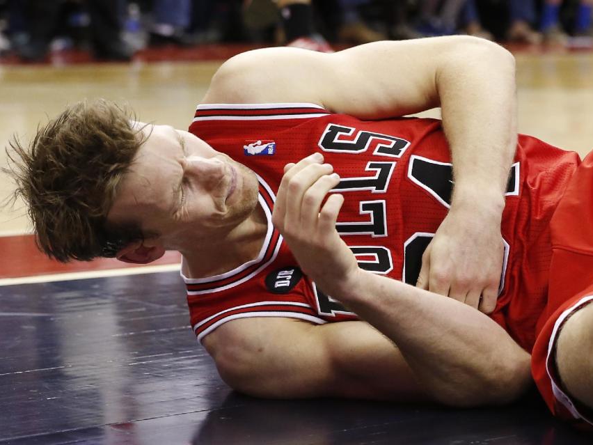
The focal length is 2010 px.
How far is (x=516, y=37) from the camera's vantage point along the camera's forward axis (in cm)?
1924

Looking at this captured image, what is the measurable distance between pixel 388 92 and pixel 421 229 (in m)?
0.40

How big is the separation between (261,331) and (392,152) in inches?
15.0

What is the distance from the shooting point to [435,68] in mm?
3346

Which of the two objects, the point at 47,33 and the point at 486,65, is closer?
the point at 486,65

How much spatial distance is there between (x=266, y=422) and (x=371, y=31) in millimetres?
14798

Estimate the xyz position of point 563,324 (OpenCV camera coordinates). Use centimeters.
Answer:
(35, 14, 265)

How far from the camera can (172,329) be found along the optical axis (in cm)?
385

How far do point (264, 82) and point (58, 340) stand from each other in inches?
29.8

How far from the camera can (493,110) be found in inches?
126

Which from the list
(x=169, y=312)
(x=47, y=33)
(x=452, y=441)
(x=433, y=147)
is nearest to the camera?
(x=452, y=441)

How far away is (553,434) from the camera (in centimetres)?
273

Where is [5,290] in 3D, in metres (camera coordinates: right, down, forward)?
(-0.63, 0.15, 4.38)

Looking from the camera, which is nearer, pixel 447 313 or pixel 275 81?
pixel 447 313

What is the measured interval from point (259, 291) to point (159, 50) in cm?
1399

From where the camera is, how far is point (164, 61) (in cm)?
1547

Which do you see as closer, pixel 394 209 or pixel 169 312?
pixel 394 209

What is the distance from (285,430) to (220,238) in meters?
0.38

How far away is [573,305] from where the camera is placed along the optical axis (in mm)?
2673

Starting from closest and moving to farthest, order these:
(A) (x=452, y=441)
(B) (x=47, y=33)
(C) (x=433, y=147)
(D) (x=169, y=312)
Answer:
(A) (x=452, y=441), (C) (x=433, y=147), (D) (x=169, y=312), (B) (x=47, y=33)

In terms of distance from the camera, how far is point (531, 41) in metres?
19.2

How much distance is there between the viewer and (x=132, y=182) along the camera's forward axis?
112 inches

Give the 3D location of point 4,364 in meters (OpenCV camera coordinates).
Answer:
(-0.50, 0.25, 3.47)
